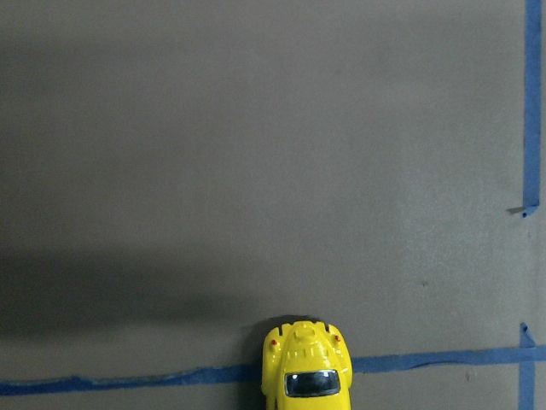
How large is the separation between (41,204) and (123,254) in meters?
0.05

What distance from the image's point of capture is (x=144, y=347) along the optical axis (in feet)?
0.69

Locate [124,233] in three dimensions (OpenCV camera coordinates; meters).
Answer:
(-0.078, 0.016, 0.206)

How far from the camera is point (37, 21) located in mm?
195

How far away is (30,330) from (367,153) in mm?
201

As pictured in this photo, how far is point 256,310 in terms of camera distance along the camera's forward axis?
0.21 metres

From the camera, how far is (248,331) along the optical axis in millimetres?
216

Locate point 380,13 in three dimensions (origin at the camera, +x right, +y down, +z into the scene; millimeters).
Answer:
(56, -101, 210)

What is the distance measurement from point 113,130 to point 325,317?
151mm

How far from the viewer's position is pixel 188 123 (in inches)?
8.06

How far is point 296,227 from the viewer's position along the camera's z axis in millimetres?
214

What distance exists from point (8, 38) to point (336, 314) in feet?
0.72

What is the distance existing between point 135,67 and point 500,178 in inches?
8.17

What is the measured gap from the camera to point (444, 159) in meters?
0.22

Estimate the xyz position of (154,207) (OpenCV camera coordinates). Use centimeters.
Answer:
(-6.2, 0.2, 20.6)

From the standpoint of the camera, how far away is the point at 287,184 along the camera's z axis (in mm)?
212

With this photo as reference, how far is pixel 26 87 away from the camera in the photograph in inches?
7.72

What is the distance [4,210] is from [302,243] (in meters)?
0.15
